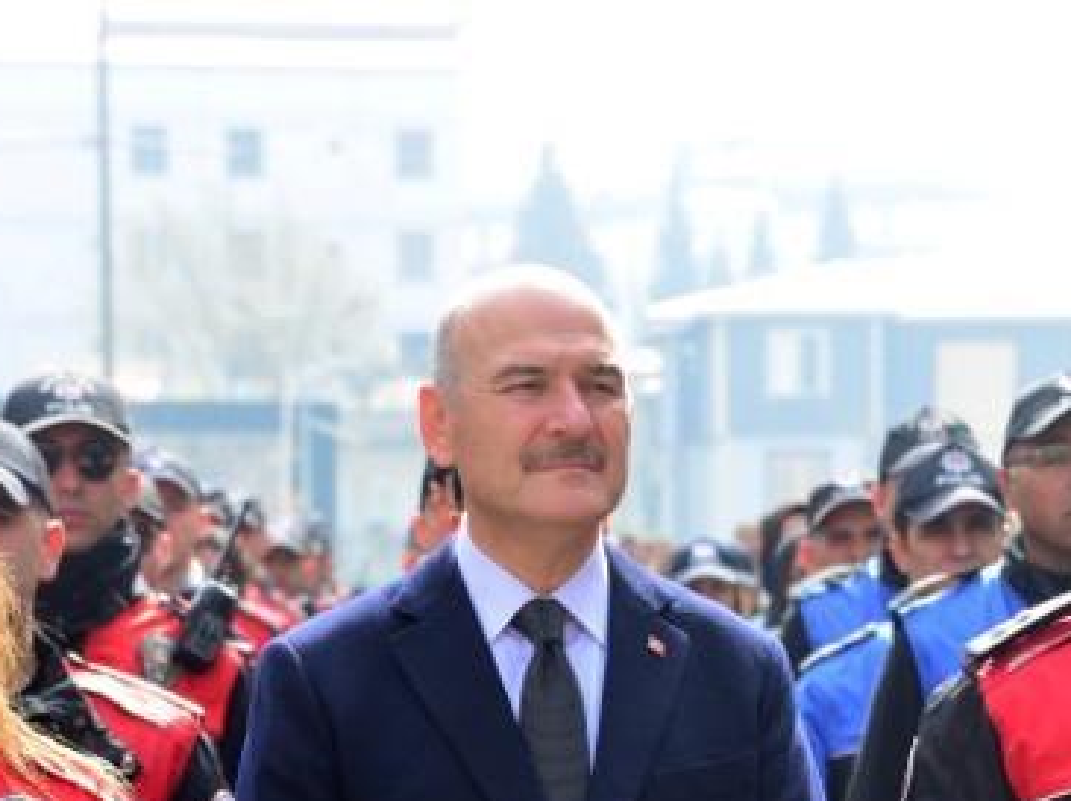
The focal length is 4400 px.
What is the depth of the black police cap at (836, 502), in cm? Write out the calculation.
Opposite edges: (803, 512), (869, 487)
Actual size: about 16.3 cm
Size in the image = sqrt((869 - 803)^2 + (512 - 487)^2) = 71 px
Depth = focal length * actual size / size in the image = 4400 * 16.3 / 71 = 1010.1 cm
